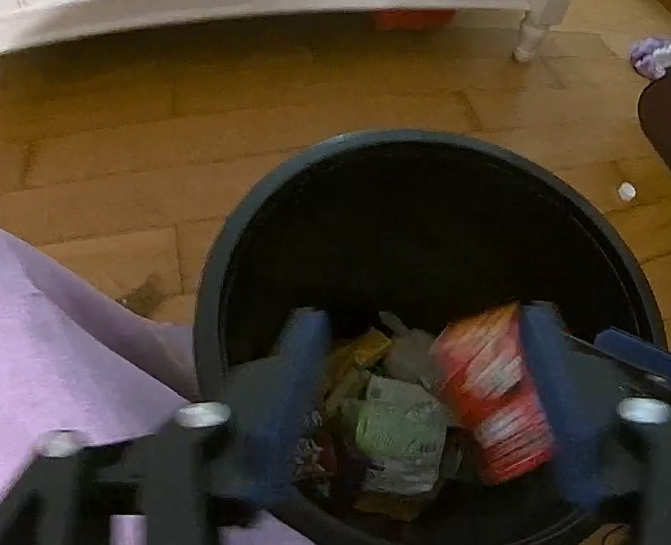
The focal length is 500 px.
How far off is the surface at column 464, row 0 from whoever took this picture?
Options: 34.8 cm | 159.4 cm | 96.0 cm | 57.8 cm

96.0 cm

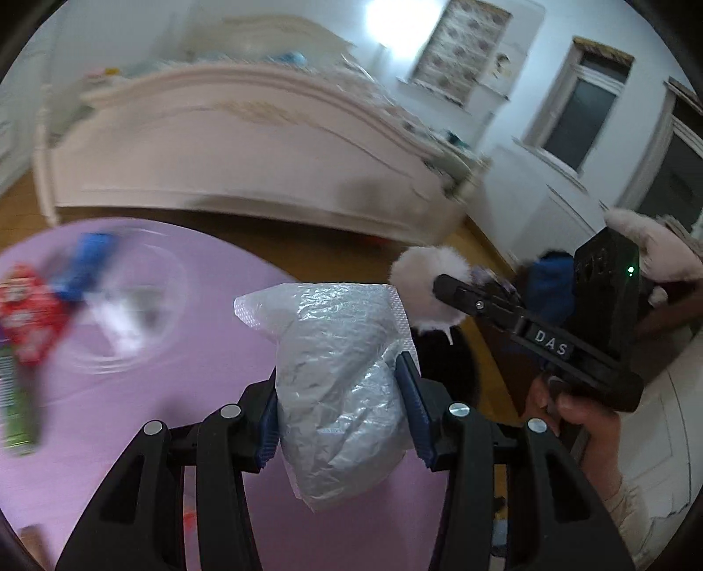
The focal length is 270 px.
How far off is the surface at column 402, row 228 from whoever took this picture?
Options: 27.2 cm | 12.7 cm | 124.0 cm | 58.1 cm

124.0 cm

